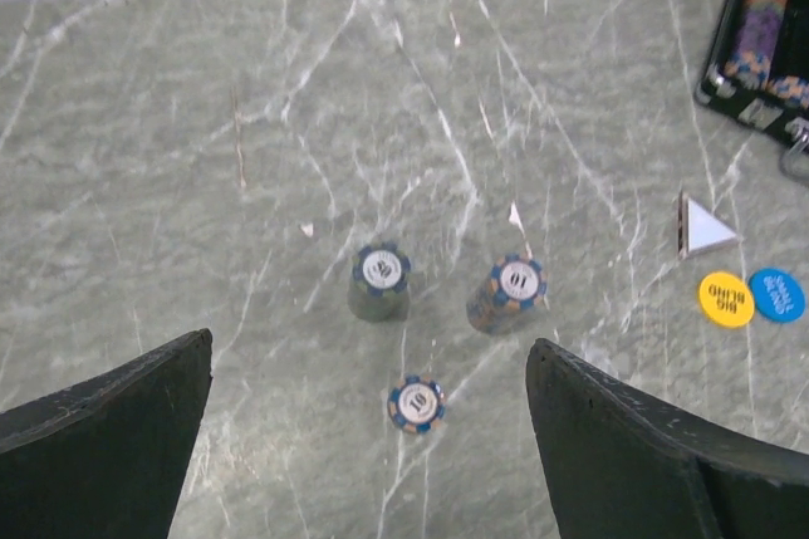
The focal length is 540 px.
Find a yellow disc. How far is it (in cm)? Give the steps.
Location: (725, 298)
Opposite edges: (704, 278), (748, 322)
Apparent size = √((748 - 704)² + (322 - 278)²) = 62 px
Actual size ≈ 5.1 cm
Depth = focal length × actual size / apparent size = 540 × 5.1 / 62 = 44.4 cm
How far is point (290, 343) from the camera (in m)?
0.41
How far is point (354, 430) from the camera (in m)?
0.39
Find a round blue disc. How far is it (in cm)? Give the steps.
Location: (776, 290)
Opposite edges: (770, 268), (787, 322)
Apparent size = √((787 - 770)² + (322 - 268)²) = 57 px
Actual size ≈ 4.9 cm
Depth = focal length × actual size / apparent size = 540 × 4.9 / 57 = 46.4 cm
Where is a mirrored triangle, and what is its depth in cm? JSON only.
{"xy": [706, 234], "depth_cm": 48.2}
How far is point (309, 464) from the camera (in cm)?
38.0
